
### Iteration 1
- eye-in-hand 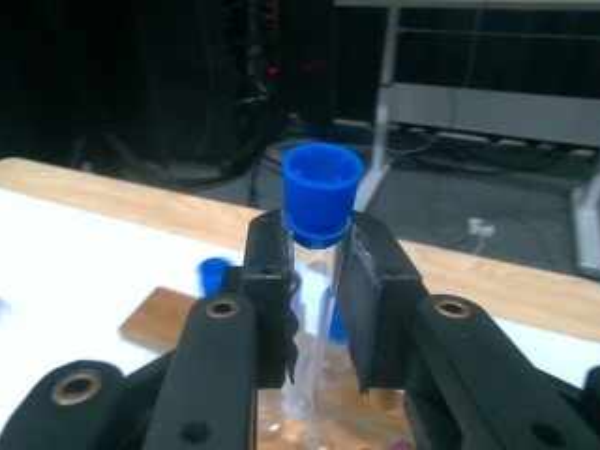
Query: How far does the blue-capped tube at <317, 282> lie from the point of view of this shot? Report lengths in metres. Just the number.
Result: 0.09
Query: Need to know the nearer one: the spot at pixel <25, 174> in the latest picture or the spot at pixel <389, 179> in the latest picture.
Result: spot at pixel <25, 174> in the latest picture

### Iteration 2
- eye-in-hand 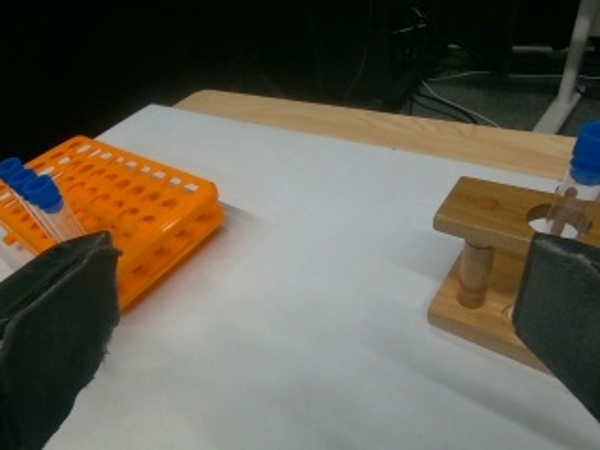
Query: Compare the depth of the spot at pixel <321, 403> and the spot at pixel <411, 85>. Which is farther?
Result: spot at pixel <411, 85>
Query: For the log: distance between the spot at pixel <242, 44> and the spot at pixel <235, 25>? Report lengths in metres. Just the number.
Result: 0.07
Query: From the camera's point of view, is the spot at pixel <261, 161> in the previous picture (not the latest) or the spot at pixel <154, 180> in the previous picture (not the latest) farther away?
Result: spot at pixel <261, 161> in the previous picture (not the latest)

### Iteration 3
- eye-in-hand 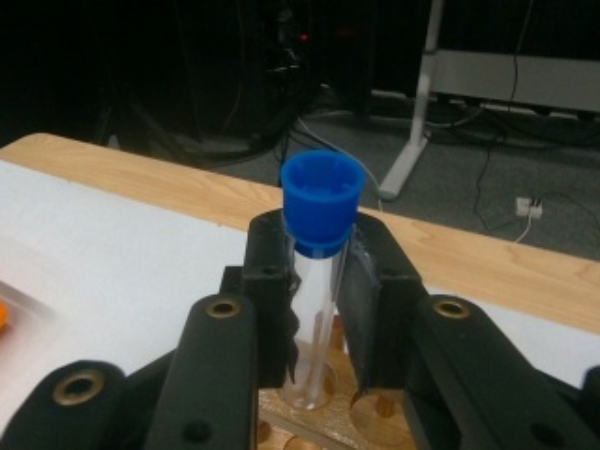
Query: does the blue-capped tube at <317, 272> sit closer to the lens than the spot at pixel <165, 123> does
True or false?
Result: true
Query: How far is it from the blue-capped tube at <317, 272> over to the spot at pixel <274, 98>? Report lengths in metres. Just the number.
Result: 1.74
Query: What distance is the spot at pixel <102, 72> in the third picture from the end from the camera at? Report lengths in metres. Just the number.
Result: 1.43
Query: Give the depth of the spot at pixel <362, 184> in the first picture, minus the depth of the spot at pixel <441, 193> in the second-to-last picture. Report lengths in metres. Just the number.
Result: 1.32
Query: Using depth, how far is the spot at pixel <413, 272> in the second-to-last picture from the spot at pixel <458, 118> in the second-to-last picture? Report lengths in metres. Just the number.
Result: 1.49
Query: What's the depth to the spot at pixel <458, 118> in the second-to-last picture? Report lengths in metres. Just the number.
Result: 1.60
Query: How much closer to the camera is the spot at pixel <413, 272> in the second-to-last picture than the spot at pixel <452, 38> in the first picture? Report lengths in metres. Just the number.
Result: 1.33
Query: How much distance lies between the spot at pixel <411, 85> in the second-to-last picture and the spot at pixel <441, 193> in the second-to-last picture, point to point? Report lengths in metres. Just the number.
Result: 1.57
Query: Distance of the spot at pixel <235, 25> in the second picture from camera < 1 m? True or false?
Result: false
